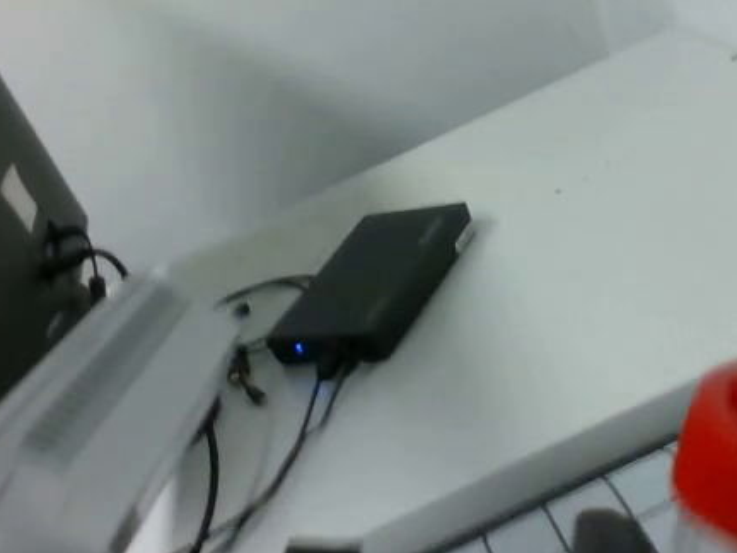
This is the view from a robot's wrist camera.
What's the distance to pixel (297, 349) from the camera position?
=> Close to 87.5 centimeters.
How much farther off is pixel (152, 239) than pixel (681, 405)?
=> 68.4 centimeters farther.
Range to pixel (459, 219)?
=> Roughly 95.1 centimeters.
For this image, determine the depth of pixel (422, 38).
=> It's about 129.4 centimeters away.
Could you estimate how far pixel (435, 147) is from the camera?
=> About 118.0 centimeters from the camera.
